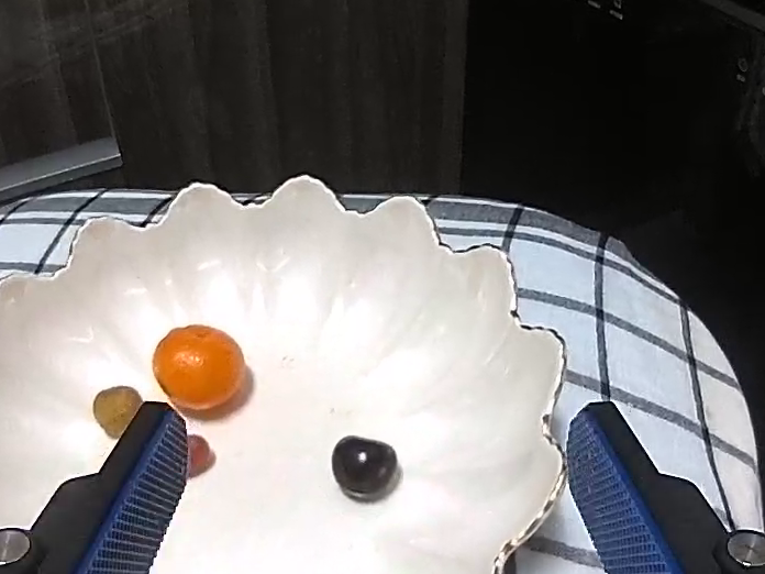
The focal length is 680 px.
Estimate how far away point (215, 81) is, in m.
0.697
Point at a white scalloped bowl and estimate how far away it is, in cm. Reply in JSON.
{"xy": [401, 263], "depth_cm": 35.9}
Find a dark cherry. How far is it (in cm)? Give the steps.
Pixel: (365, 468)
Edges: (331, 463), (399, 477)
Span in the image = √((399 − 331)² + (477 − 463)²) = 69 px
Physical span ≈ 3.0 cm
Distance from the camera = focal length × physical span ÷ span in the image = 680 × 3.0 ÷ 69 = 29.6 cm
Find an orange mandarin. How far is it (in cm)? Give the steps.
Pixel: (200, 370)
Edges: (166, 335), (234, 403)
Span in the image = √((234 − 166)² + (403 − 335)²) = 96 px
Physical span ≈ 4.8 cm
Distance from the camera = focal length × physical span ÷ span in the image = 680 × 4.8 ÷ 96 = 34.0 cm
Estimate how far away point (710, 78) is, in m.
0.452
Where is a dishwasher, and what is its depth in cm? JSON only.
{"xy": [753, 131], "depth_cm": 43.0}
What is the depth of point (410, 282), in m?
0.355
